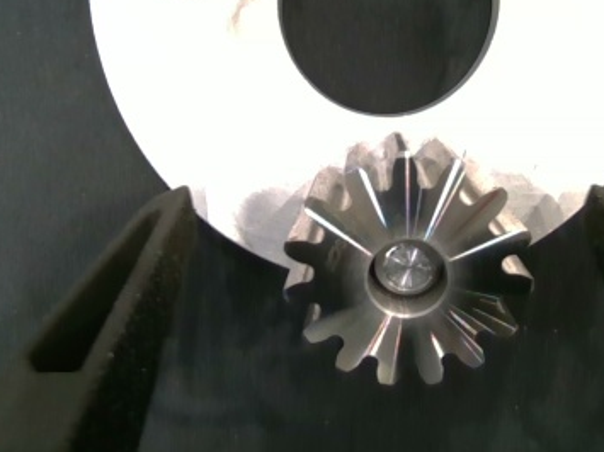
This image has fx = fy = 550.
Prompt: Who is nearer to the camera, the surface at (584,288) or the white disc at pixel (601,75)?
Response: white disc at pixel (601,75)

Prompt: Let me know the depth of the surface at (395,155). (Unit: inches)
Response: 4.4

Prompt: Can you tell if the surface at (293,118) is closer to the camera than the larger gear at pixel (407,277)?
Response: no

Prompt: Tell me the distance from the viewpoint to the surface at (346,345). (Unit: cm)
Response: 11.2

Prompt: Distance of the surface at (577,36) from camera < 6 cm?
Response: no

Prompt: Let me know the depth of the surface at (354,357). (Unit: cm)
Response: 11.2

